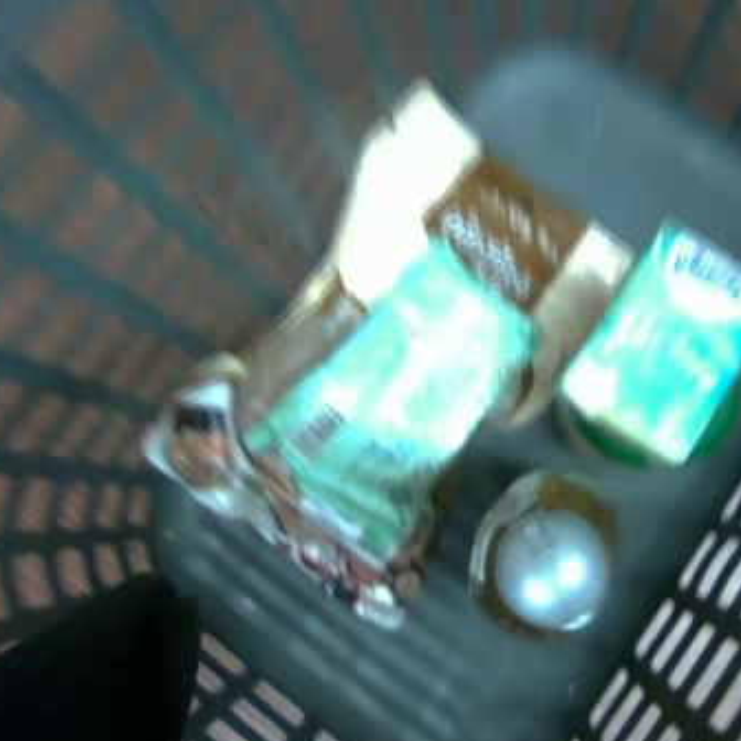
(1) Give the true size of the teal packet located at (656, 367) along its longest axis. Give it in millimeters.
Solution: 78 mm.
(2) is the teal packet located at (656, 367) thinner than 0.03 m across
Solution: No.
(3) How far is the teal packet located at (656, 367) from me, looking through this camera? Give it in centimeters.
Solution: 25.5 cm.
